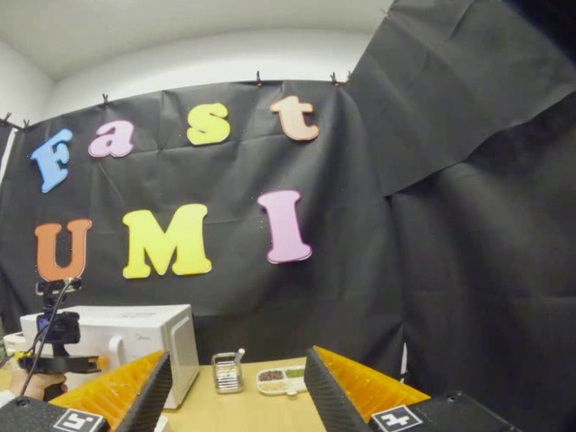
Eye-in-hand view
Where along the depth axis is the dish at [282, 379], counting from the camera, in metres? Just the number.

0.589

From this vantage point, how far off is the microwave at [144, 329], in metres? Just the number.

0.440

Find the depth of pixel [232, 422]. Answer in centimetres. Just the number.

39.1

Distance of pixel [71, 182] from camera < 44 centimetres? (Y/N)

N

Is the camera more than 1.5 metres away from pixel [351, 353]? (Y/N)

N

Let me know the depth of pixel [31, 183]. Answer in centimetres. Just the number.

81.3

